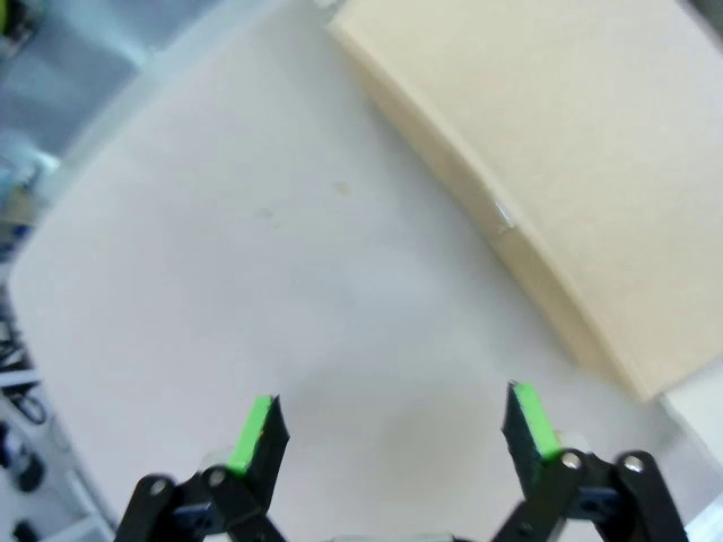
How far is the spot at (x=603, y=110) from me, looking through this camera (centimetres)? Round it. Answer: 15
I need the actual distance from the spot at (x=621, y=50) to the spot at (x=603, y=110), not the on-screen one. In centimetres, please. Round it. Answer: 4
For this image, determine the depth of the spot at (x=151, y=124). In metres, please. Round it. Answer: 0.31
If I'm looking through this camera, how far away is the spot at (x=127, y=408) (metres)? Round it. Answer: 0.31
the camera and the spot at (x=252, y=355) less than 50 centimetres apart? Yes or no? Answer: yes
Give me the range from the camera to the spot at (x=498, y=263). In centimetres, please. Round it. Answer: 27
